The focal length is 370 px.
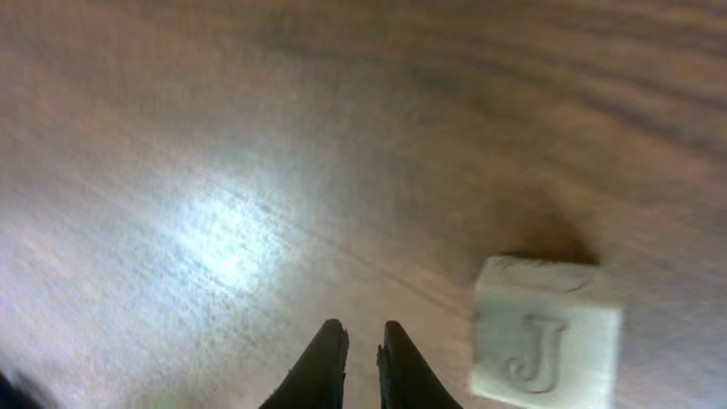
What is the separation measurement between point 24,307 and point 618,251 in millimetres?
368

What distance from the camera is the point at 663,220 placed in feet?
0.312

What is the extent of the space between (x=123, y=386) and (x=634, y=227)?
0.274 m

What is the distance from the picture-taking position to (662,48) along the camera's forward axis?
0.298ft

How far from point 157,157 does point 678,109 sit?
20.0cm

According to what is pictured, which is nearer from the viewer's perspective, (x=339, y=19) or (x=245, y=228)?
(x=339, y=19)

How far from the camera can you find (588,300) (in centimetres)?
8.0

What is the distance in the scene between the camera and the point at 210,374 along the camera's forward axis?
18.5 cm

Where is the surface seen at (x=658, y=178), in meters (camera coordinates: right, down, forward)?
(0.077, -0.006, 0.094)

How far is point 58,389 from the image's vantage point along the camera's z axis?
0.263 meters

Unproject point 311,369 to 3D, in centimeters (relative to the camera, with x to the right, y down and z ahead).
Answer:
(-0.9, 3.0, 6.7)

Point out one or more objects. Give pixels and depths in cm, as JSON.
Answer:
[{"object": "pale block", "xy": [549, 340], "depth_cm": 8.3}]

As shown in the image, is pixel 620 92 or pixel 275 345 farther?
pixel 275 345

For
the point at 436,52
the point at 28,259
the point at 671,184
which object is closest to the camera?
the point at 671,184

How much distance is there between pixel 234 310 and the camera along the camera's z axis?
6.71 inches

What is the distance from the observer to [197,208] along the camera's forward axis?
17.3cm

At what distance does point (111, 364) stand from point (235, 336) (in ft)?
0.380

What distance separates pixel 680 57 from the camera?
0.294ft
